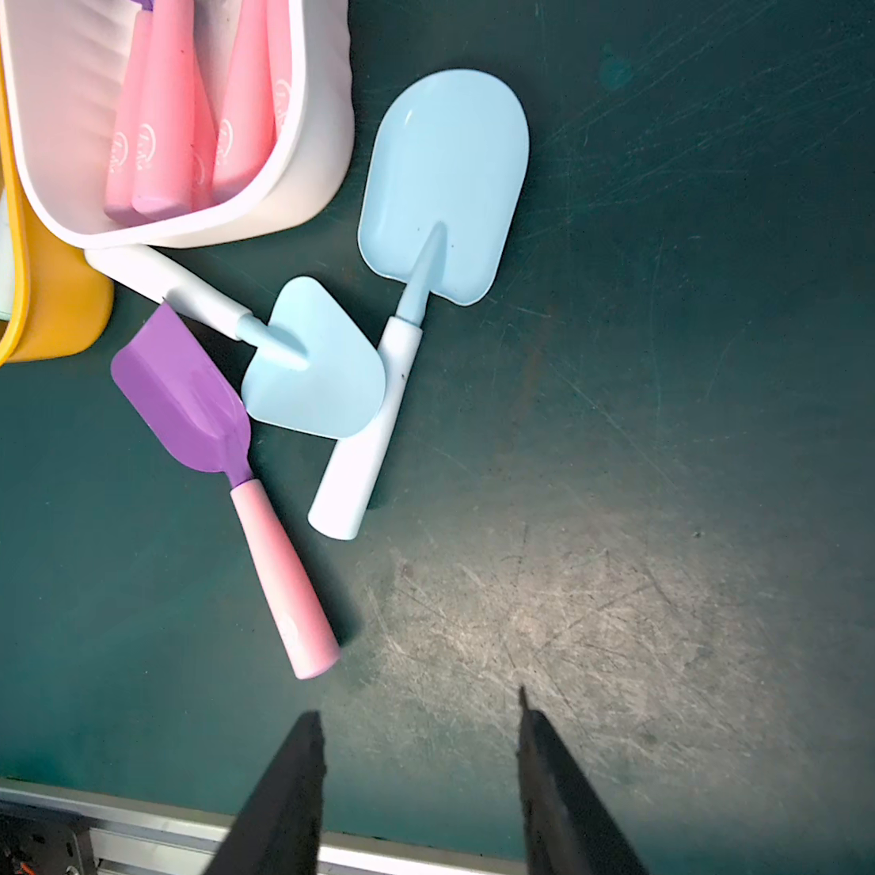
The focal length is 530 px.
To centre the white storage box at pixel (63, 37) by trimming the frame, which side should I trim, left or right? right
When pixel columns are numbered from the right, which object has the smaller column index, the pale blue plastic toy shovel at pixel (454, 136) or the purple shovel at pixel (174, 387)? the pale blue plastic toy shovel
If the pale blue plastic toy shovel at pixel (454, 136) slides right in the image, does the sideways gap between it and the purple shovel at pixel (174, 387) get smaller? no
